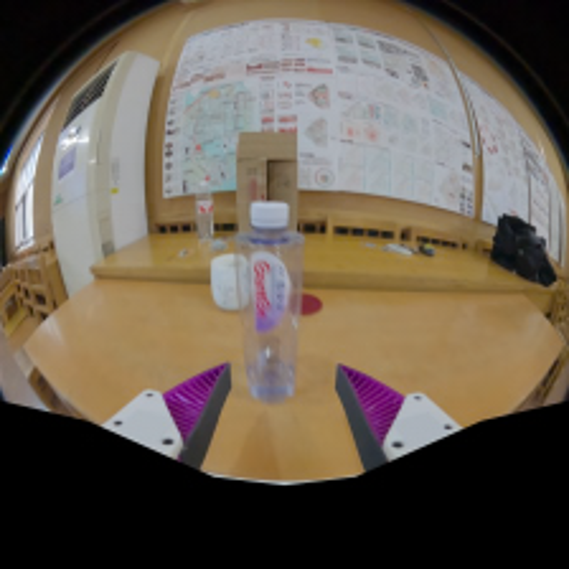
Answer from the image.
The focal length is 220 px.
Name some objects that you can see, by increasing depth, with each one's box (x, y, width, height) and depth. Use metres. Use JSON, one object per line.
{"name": "clear plastic bottle", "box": [236, 201, 69, 200], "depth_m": 0.180}
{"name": "red round coaster", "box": [302, 295, 21, 20], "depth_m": 0.490}
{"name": "brown cardboard box", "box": [236, 132, 61, 99], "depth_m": 0.689}
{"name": "clear plastic bottle", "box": [196, 178, 17, 63], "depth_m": 0.734}
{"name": "wooden chair", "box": [401, 226, 66, 23], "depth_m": 0.928}
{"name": "wooden chair", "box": [328, 213, 73, 28], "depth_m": 0.935}

